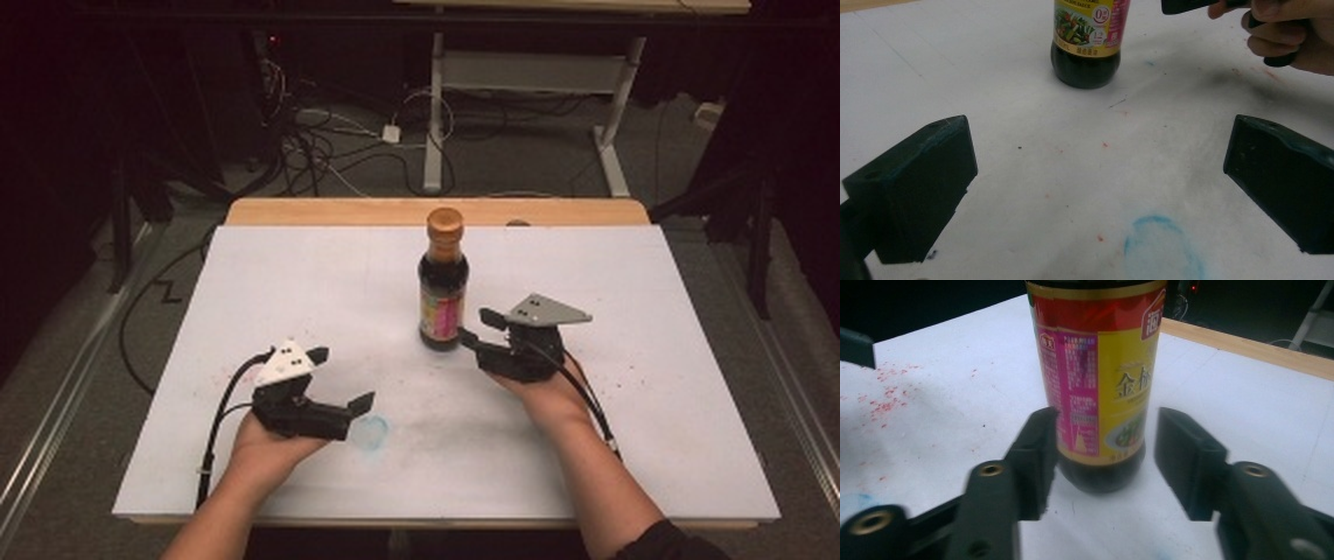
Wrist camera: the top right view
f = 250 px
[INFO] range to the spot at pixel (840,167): 6.1 in
